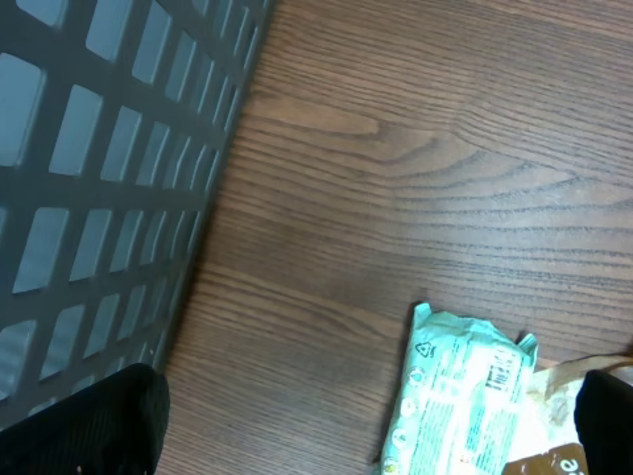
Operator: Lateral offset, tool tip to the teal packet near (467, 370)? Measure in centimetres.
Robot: Right: 6.2 centimetres
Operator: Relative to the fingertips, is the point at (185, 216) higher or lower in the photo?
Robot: Higher
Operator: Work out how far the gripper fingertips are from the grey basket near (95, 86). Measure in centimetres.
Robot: About 12.0 centimetres
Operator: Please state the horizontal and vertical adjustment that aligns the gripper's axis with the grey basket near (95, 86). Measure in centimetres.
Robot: Left: 8.2 centimetres / up: 5.7 centimetres
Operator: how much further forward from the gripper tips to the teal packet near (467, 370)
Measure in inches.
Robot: About 4.9 inches
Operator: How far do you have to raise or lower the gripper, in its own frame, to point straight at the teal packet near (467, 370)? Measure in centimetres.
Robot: Down: 11.2 centimetres
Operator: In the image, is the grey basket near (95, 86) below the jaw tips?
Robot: No
